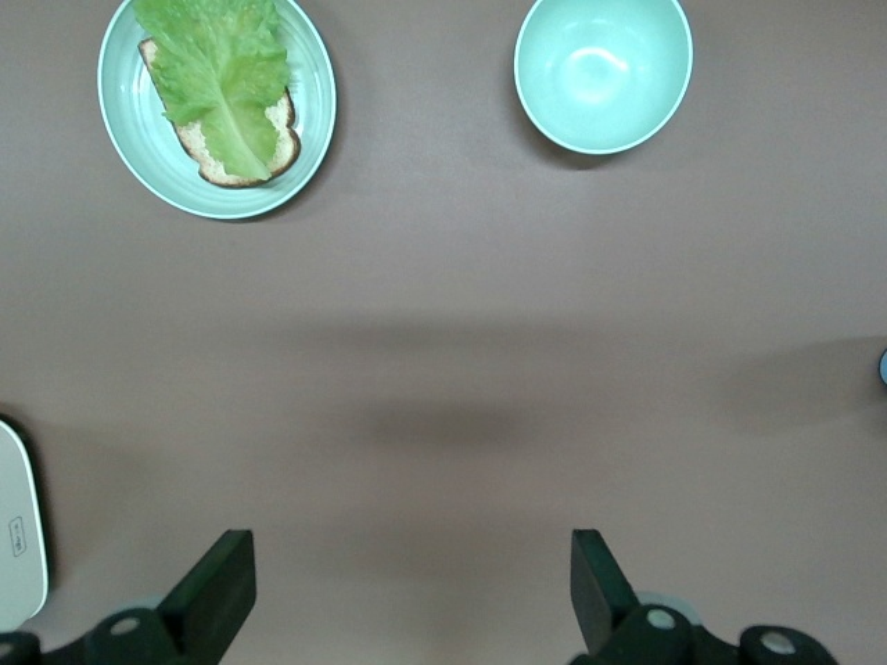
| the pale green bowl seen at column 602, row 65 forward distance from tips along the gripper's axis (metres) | 0.303 |
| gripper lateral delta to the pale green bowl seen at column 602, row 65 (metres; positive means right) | 0.138 |
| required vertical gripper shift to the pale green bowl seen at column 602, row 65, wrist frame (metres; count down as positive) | -0.263 |
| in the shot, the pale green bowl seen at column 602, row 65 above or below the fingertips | above |
